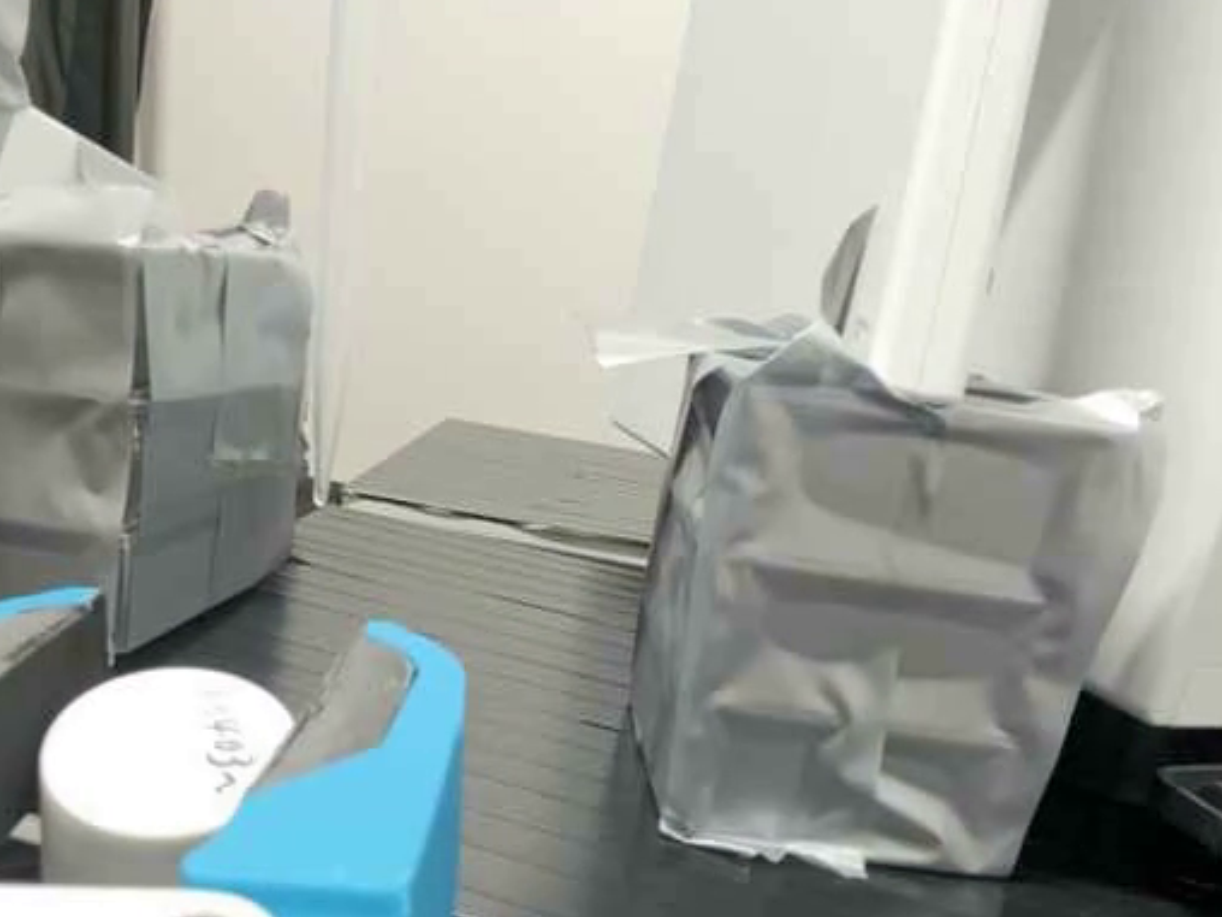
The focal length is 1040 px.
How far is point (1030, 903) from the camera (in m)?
0.25
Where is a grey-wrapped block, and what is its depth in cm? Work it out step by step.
Location: (888, 574)
Opposite edges: (827, 863), (929, 408)
Span in the image = sqrt((929 - 827)^2 + (863 - 408)^2) = 466 px
Actual span: about 11.0 cm
Depth = focal length * actual span / span in the image = 1040 * 11.0 / 466 = 24.5 cm
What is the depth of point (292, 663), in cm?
31.6
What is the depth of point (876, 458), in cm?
22.5
